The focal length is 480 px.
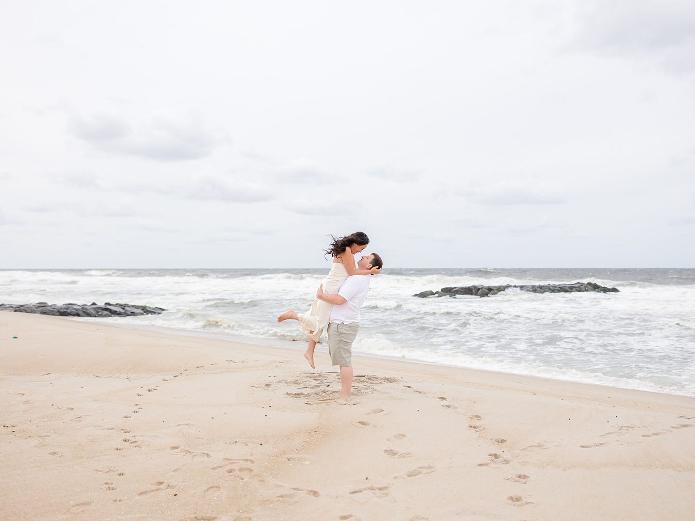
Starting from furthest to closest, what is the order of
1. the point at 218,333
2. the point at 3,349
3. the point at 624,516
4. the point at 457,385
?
the point at 218,333 > the point at 3,349 > the point at 457,385 > the point at 624,516

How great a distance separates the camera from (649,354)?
9.94 meters

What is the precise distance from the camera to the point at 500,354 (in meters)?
10.5

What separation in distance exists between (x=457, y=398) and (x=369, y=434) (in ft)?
5.78

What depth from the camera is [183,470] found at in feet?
11.4

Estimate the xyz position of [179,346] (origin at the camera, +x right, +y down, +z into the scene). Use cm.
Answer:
(-318, 163, 907)

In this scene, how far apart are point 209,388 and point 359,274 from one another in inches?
96.4

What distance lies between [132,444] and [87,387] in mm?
2658

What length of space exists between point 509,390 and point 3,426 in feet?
19.3

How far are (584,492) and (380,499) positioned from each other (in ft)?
4.65

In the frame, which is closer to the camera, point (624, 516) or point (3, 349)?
point (624, 516)

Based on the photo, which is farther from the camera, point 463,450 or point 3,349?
point 3,349

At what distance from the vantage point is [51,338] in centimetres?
968

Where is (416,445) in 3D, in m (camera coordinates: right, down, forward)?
(0.61, 1.62, 4.17)

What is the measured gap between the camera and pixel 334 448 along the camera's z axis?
4.10m

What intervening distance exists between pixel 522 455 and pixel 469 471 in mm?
616

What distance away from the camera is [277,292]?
101 feet

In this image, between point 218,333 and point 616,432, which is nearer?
point 616,432

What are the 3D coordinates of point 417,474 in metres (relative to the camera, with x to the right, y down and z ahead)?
(0.53, 1.61, 3.56)

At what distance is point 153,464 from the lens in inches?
141

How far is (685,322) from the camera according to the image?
13.9 m

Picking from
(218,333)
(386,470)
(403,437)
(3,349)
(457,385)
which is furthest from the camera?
(218,333)

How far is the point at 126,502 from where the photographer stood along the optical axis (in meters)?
3.01
